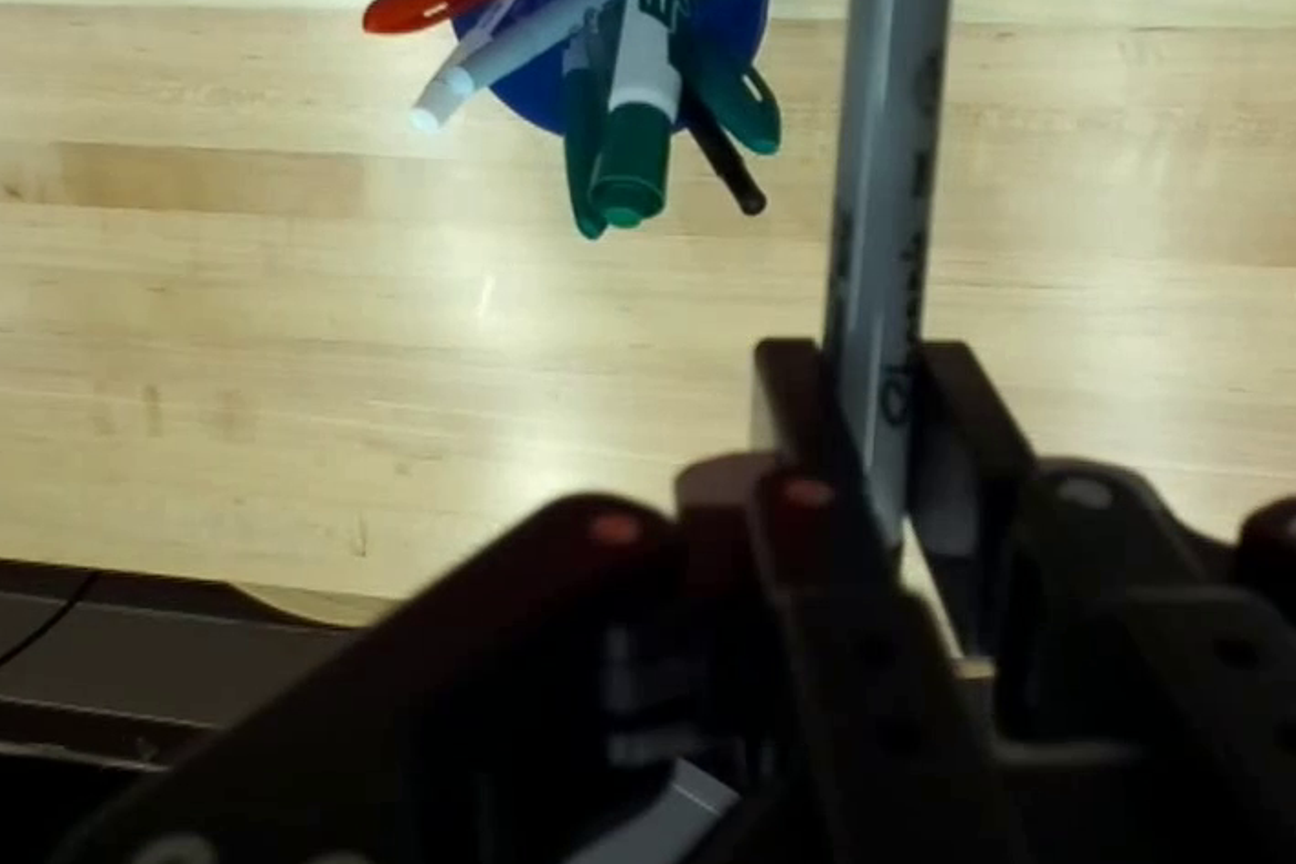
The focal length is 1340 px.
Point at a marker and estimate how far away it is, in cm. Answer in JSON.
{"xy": [896, 108], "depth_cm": 15.3}
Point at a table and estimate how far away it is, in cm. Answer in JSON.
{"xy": [6, 327], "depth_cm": 53.2}
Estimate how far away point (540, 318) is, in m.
0.49
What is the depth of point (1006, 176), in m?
0.44
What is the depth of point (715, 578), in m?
0.12
